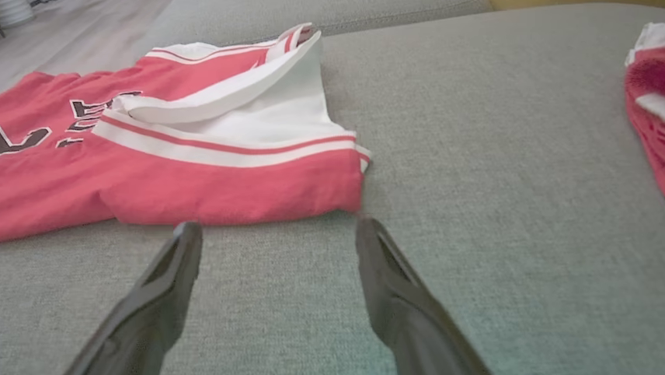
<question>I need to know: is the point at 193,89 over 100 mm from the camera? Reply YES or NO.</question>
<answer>YES</answer>
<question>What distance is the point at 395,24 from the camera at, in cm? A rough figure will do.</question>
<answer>~56 cm</answer>
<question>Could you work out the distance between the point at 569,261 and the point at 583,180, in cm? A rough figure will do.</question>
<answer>~5 cm</answer>
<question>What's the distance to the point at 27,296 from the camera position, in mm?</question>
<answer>~155 mm</answer>
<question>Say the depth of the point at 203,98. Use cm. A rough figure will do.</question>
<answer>~22 cm</answer>
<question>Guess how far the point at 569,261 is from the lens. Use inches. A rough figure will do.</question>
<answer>~6 in</answer>
